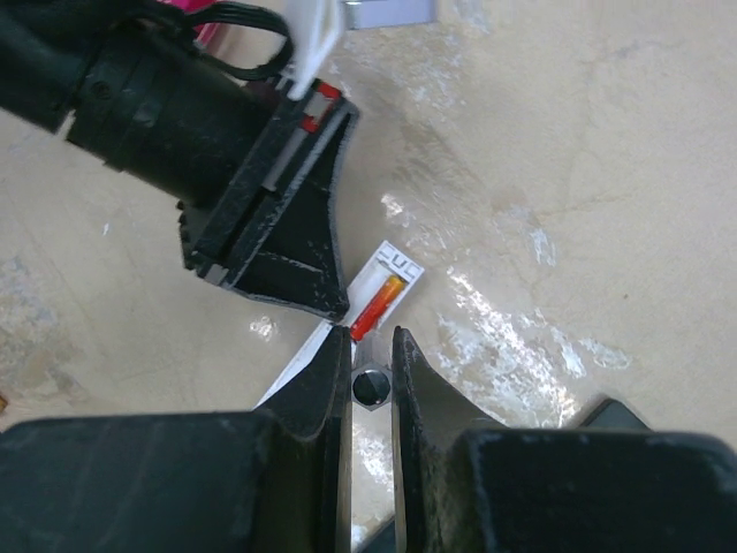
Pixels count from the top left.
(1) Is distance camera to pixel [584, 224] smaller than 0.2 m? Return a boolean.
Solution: false
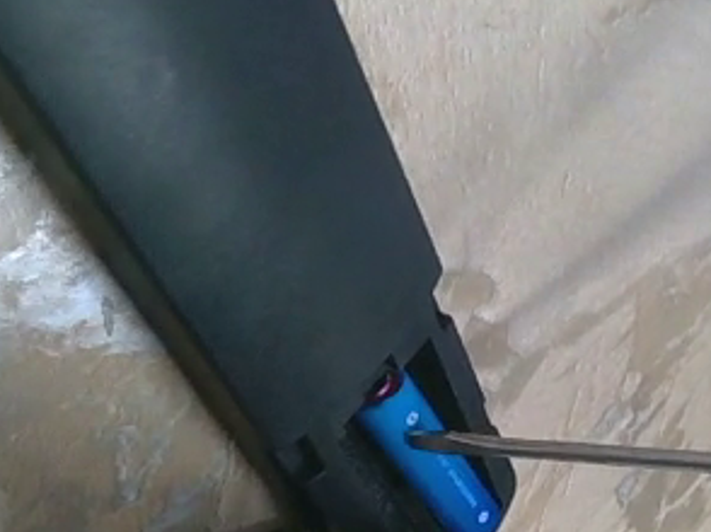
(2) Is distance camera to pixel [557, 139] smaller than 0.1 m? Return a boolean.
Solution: false
